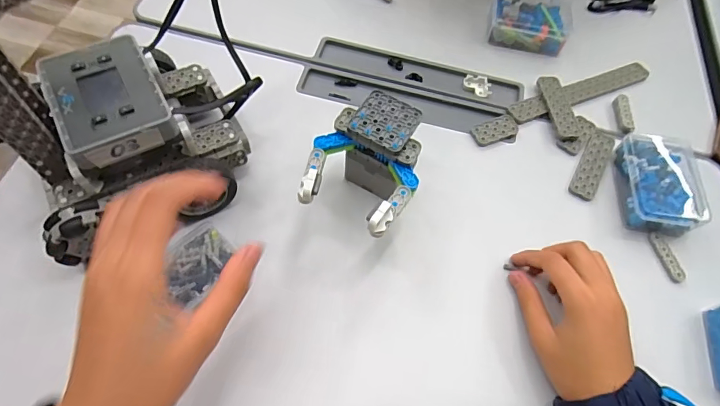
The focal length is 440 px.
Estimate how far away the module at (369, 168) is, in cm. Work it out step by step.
Edge pixels: (421, 113), (368, 229)
True size ≈ 11.2 cm
Size in pixels = √((421 − 368)² + (229 − 113)²) = 128 px
Distance = focal length × true size / size in pixels = 440 × 11.2 / 128 = 38.5 cm
